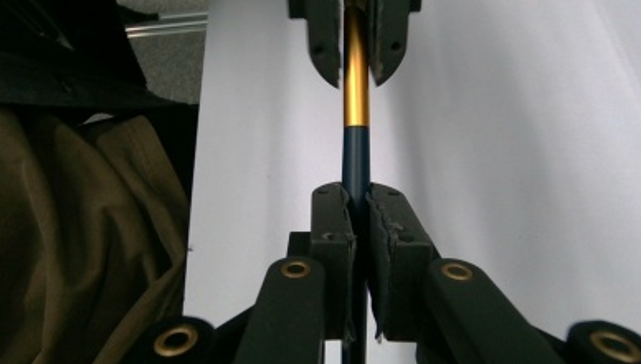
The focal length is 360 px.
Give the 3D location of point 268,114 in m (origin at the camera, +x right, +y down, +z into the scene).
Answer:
(-0.032, -0.042, 0.224)

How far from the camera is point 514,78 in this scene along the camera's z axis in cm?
22.1

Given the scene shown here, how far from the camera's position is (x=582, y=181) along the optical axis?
19.1 cm

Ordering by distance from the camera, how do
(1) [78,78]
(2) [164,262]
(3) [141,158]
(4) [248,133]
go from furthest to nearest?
(1) [78,78] > (3) [141,158] > (2) [164,262] > (4) [248,133]

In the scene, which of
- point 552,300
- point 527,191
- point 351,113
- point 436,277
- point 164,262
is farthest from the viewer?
point 164,262

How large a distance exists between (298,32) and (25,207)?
223 millimetres

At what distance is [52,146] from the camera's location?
28.6 cm

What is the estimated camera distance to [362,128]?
0.305ft

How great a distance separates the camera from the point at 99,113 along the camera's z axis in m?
0.36

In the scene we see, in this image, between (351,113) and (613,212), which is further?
(613,212)

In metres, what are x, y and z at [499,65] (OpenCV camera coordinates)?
(0.113, -0.073, 0.226)

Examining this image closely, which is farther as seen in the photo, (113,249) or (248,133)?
(113,249)

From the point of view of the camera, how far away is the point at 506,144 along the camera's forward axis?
0.20 meters

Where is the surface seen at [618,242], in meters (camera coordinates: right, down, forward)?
(0.147, 0.030, 0.176)

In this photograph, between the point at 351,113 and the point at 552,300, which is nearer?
the point at 351,113

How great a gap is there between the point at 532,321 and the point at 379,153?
0.11 metres

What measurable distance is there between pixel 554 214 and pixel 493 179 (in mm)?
34

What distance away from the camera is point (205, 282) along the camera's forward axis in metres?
0.18

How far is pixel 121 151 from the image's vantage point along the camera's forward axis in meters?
0.32

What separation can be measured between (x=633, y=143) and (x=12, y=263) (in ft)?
1.25

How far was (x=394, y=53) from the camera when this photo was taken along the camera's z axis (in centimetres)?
8.4

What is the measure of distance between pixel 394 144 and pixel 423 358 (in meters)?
0.15

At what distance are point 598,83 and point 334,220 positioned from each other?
0.727 feet
